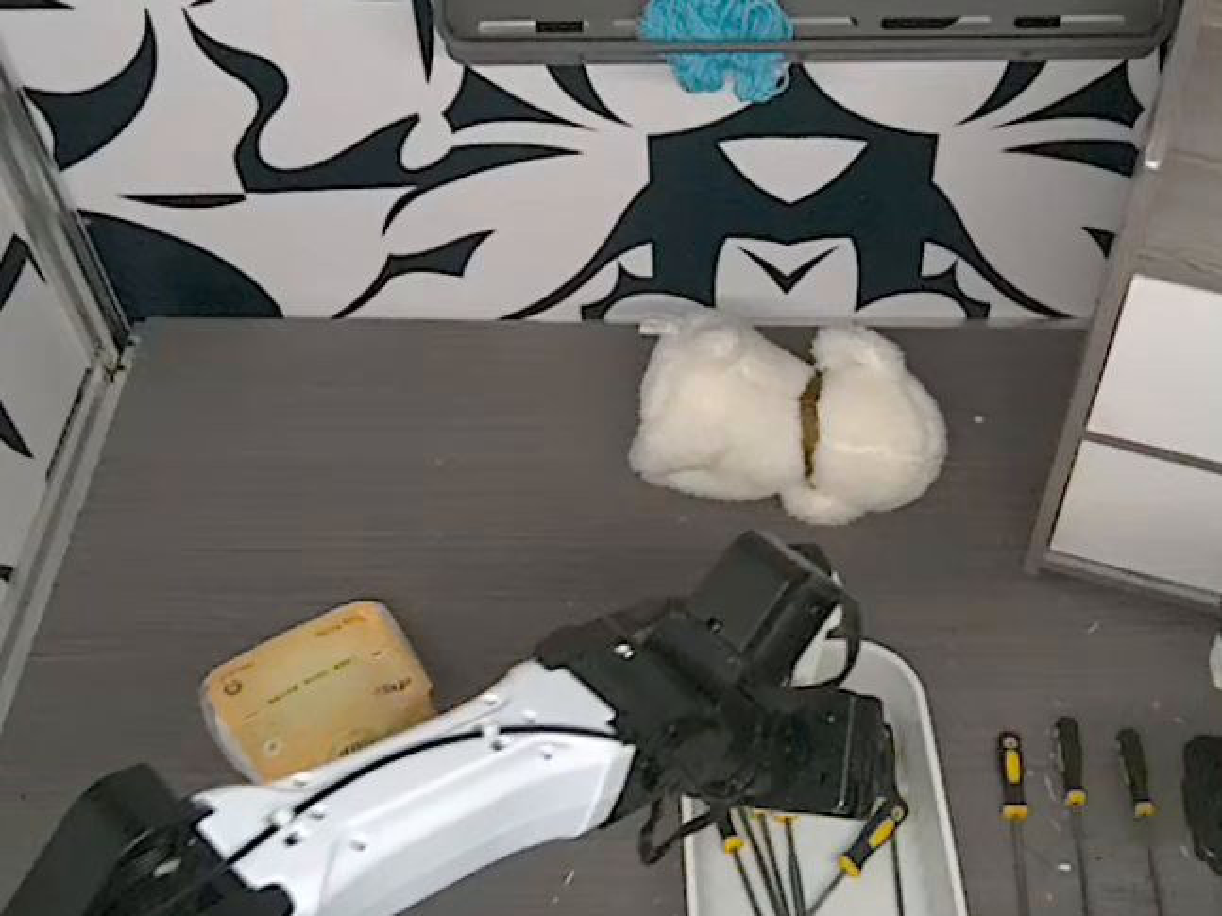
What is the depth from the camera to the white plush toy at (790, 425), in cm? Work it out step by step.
Edge pixels: (631, 425), (949, 425)
Actual span ≈ 23.3 cm
Span in pixels = 949 - 631 = 318 px
Focal length ≈ 1430 px
Distance from the camera = focal length · actual span / span in pixels = 1430 · 23.3 / 318 = 104.8 cm
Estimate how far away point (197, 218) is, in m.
1.172
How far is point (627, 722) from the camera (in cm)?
60.0
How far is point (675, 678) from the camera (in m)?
0.639
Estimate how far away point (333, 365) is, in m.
1.252
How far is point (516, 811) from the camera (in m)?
0.547
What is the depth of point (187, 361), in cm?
121.8
